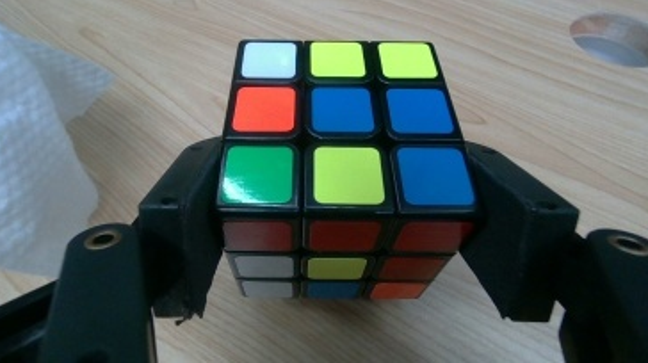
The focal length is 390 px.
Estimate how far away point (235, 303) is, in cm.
14.0
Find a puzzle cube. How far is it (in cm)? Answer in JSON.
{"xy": [348, 198], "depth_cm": 7.0}
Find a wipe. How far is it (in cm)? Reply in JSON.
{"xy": [9, 191], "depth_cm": 11.9}
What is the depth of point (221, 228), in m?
0.075
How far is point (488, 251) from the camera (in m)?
0.072
